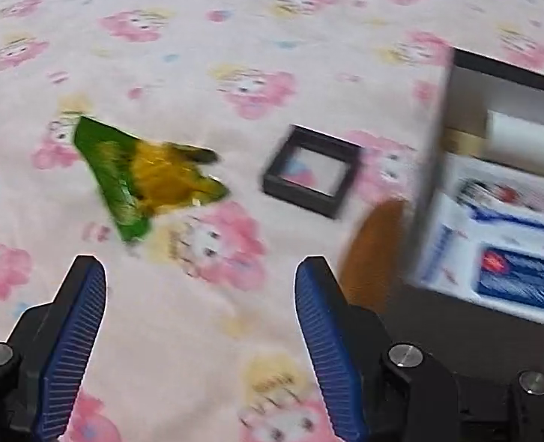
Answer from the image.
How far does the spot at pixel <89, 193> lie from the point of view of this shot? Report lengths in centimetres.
39.2 cm.

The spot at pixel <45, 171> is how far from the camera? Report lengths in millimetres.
408 mm.

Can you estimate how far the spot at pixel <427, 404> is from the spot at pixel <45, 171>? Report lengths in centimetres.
42.3 cm.

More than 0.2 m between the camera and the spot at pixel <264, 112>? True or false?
True.

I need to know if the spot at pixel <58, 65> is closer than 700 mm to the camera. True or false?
True.

